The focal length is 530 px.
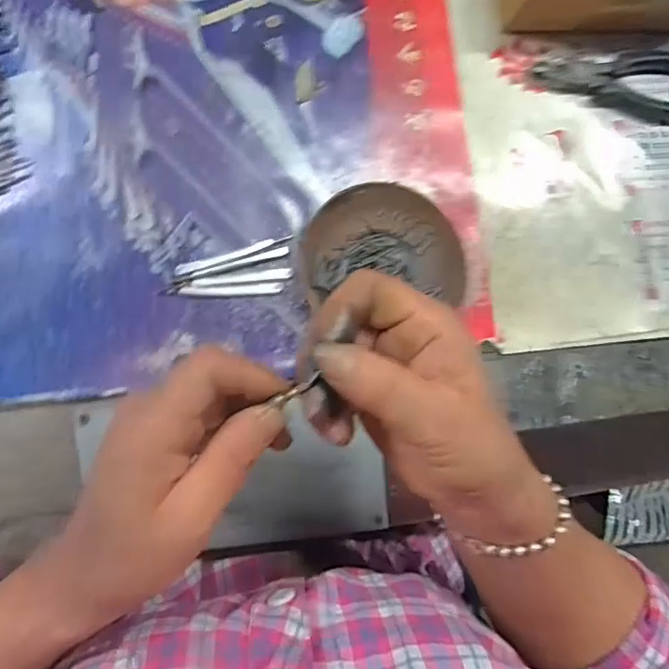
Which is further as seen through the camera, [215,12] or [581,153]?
[581,153]

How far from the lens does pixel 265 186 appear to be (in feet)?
1.233

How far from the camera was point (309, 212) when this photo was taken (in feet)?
1.252

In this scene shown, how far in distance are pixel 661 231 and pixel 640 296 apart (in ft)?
0.179

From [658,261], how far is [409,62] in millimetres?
246

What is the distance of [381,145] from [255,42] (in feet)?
0.406

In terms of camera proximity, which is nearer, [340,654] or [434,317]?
[434,317]

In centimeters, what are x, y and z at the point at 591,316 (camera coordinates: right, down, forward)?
(19.1, -1.8, 42.5)

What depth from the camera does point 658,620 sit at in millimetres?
332

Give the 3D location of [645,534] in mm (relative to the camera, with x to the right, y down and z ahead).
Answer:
(546, 342, 1073)

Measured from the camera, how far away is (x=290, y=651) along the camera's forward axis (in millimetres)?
261

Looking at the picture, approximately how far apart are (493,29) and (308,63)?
15.4cm

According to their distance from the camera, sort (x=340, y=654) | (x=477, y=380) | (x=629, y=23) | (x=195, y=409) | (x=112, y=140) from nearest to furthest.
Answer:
(x=195, y=409) → (x=477, y=380) → (x=340, y=654) → (x=112, y=140) → (x=629, y=23)

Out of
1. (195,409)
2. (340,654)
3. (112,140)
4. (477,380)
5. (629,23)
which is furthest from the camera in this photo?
(629,23)

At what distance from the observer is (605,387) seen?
425 millimetres

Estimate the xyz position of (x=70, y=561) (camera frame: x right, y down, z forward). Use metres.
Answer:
(-0.108, 0.090, 0.221)

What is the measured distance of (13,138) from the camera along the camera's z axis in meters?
0.339

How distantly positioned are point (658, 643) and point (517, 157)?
0.314m

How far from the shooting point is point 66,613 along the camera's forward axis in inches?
8.80

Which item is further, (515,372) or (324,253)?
(515,372)

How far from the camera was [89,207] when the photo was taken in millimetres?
351

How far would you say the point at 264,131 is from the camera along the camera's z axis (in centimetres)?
37.5

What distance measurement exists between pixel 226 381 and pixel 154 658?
131mm
